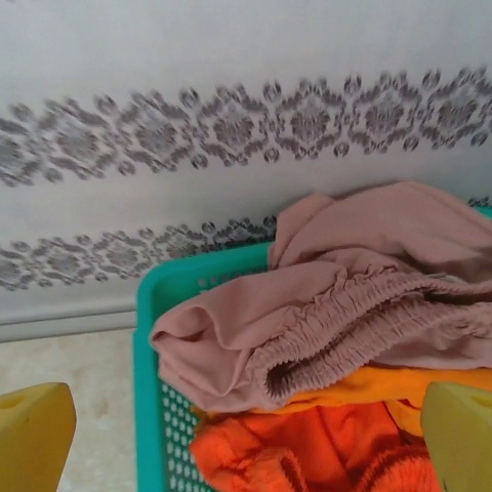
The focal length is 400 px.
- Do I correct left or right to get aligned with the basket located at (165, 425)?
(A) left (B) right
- A
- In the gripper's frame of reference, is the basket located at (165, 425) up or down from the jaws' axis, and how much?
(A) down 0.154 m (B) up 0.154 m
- A
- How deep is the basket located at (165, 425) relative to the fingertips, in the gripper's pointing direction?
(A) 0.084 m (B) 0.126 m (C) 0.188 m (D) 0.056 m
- B
